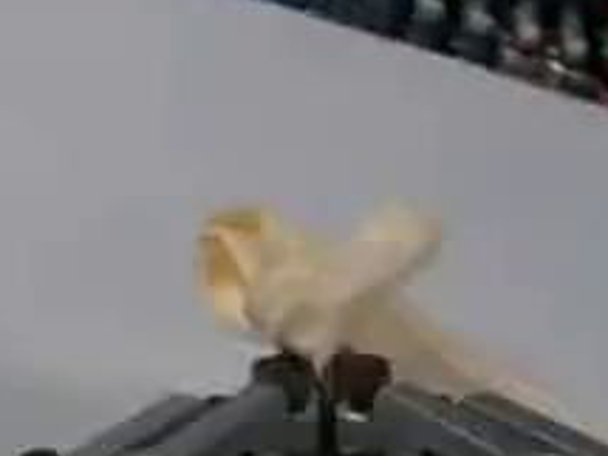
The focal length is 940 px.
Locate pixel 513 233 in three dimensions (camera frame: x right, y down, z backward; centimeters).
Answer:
(9.8, 0.2, -44.6)

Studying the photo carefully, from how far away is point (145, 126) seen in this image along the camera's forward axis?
0.446 metres

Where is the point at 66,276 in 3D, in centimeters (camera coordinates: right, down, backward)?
(-8.8, 1.7, -34.5)

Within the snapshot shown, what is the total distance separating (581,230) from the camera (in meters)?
0.465

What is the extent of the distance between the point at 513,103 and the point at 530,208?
0.391ft

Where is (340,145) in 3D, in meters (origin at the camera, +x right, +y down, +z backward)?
(0.018, -0.042, -0.476)

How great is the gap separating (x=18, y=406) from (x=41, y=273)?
6.5 cm

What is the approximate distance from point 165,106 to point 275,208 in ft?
0.307

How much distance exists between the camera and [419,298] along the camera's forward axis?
38.8cm

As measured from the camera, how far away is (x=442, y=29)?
4.477 feet

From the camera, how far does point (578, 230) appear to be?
464 millimetres

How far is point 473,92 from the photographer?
0.567 m

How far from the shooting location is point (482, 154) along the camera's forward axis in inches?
19.86

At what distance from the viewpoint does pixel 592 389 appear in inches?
14.46

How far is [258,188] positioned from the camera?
42.5 centimetres

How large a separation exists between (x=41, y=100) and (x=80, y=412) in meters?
0.197
